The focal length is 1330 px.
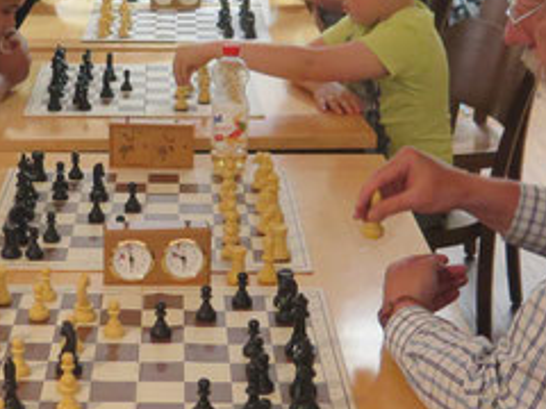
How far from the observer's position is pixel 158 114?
108 inches

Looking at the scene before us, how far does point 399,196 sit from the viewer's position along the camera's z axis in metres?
1.94

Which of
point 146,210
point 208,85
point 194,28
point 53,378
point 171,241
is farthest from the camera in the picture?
point 194,28

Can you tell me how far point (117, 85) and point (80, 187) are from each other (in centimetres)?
74

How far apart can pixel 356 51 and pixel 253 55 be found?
0.23m

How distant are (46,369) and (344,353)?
1.18 ft

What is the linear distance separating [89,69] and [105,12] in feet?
2.25

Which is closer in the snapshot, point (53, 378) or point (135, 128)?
point (53, 378)

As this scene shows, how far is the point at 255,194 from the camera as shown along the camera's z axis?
2.21 metres

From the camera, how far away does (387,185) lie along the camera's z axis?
201cm

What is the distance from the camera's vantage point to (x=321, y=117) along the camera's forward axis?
2711mm

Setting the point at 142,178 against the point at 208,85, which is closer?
the point at 142,178

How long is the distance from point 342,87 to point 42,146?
26.9 inches

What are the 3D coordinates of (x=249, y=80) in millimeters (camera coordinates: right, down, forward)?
(-55, -279, 3000)

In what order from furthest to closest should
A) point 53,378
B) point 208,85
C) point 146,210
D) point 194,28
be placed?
1. point 194,28
2. point 208,85
3. point 146,210
4. point 53,378

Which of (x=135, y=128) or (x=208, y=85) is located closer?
(x=135, y=128)

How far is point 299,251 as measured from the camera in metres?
1.96

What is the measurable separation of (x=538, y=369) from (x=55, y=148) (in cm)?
130

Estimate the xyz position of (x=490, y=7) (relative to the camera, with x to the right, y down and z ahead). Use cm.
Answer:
(59, -54, 369)

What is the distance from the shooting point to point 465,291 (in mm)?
3846

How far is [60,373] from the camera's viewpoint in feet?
5.04

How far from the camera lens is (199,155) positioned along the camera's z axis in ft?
8.09

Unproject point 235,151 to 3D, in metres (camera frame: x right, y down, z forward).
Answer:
(-0.06, -0.09, 2.27)
